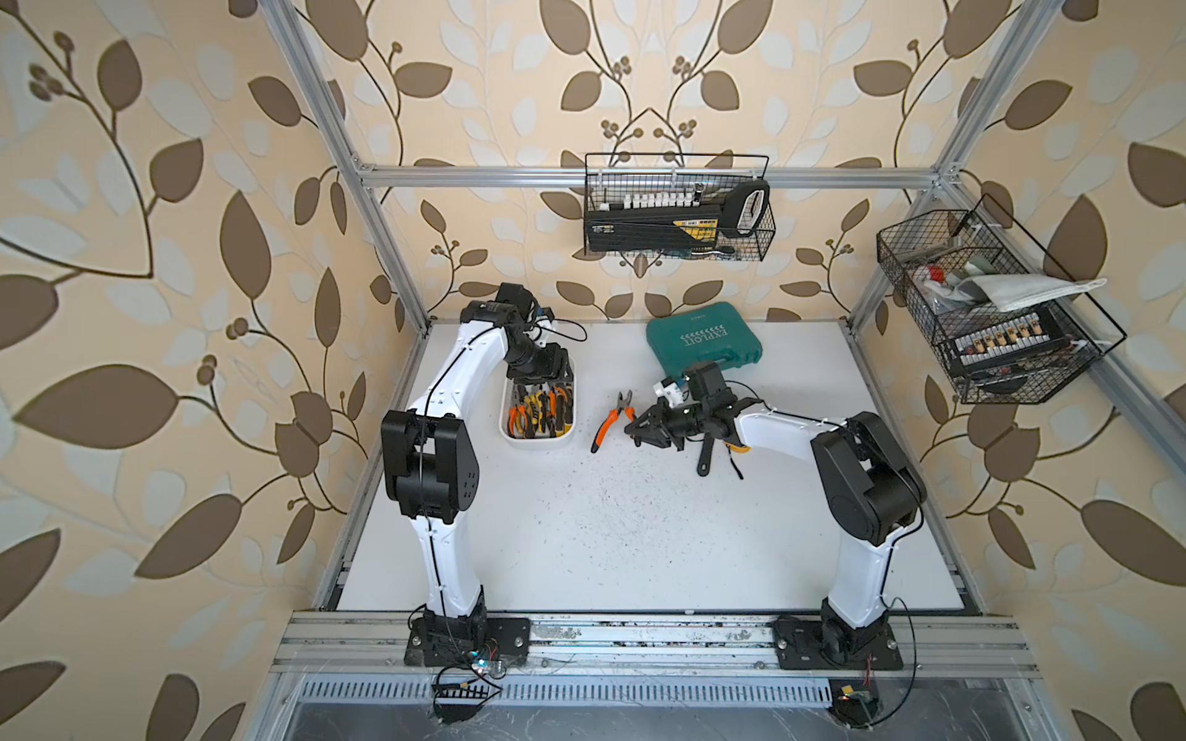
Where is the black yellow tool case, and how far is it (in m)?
(610, 230), 0.846 m
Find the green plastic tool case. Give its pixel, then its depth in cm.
(713, 336), 113.3 cm
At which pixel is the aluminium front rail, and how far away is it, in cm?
(309, 643), 76.6 cm
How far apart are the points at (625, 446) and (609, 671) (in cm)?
41.6
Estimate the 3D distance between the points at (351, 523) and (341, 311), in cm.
43.5
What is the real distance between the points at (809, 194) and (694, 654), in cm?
92.7
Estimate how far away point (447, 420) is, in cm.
52.5
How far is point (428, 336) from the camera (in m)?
1.24
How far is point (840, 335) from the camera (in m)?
1.21
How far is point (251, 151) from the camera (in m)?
0.70
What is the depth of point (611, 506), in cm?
91.2
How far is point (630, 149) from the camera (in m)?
0.91
